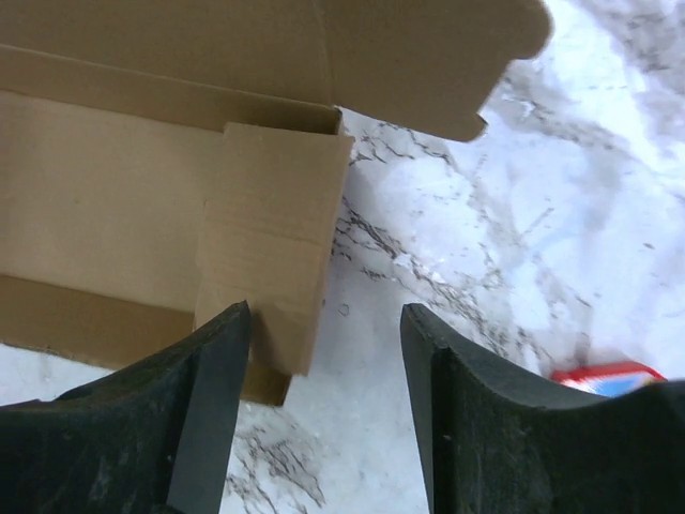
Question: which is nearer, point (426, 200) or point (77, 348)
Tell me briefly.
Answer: Of point (426, 200) and point (77, 348), the camera is closer to point (77, 348).

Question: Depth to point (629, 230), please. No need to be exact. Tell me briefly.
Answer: Seen from the camera, point (629, 230) lies at a depth of 0.20 m.

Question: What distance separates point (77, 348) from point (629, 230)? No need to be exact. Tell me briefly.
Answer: Measured in 3D, the distance from point (77, 348) to point (629, 230) is 0.25 m.

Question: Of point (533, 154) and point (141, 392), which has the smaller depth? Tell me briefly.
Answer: Of point (533, 154) and point (141, 392), the shallower in depth is point (141, 392).

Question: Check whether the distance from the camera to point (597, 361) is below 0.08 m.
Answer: No

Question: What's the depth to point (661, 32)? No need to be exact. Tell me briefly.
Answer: The depth of point (661, 32) is 0.19 m.

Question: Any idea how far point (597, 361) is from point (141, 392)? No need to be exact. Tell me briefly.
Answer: Measured point to point, point (597, 361) and point (141, 392) are 0.21 m apart.

